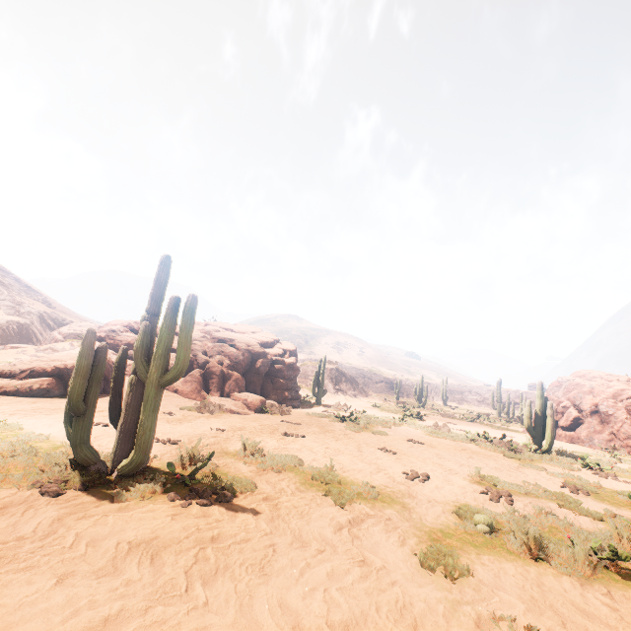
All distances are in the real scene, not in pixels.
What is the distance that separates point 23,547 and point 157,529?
3.97 ft

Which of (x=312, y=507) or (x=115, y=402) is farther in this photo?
(x=115, y=402)

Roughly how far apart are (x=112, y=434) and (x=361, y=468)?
5.92 m

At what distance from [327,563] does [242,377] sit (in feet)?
44.5

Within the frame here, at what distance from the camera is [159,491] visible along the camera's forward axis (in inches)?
185

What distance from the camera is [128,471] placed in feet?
16.2

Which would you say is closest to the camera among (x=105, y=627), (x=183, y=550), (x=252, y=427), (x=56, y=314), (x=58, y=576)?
(x=105, y=627)

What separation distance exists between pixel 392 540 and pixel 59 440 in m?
6.74

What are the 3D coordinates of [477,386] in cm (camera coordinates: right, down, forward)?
(3227, 1422, 6278)

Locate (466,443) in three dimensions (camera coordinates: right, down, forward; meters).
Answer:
(6.43, 5.43, 13.41)

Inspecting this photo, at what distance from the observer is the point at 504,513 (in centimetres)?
570

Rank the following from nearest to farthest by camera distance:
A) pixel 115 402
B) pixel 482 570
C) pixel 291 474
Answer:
1. pixel 482 570
2. pixel 115 402
3. pixel 291 474

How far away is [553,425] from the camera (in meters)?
12.8

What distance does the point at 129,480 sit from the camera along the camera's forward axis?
4.86m

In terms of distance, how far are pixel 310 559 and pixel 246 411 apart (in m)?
10.3

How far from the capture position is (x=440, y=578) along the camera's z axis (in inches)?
138

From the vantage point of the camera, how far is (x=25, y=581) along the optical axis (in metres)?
2.64

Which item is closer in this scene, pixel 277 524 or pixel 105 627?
pixel 105 627

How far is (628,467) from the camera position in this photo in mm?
12734

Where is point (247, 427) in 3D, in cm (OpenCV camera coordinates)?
(-223, 370, 1043)

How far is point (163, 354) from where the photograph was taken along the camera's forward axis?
5266mm

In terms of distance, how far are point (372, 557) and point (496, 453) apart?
34.8 ft

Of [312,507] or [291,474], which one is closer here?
[312,507]
